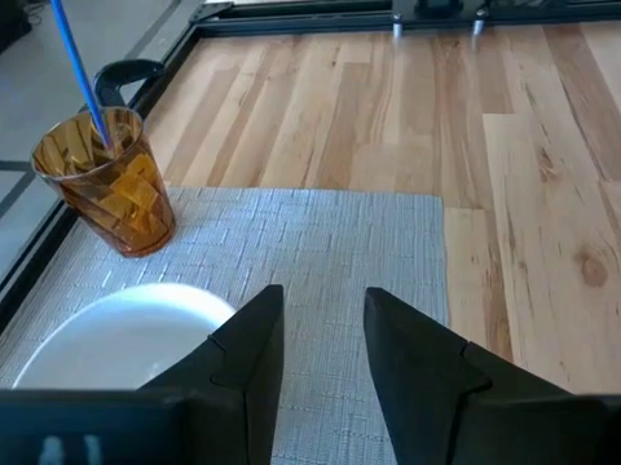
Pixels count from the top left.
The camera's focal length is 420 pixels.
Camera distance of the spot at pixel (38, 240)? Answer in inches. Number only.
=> 15.7
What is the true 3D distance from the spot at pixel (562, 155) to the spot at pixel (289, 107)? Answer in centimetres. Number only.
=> 30.7
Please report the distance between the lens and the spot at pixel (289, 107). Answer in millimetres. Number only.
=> 530
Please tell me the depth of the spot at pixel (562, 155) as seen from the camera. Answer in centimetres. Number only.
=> 42.5
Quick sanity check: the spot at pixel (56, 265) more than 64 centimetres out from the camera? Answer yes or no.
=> no
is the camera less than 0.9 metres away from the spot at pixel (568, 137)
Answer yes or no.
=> yes
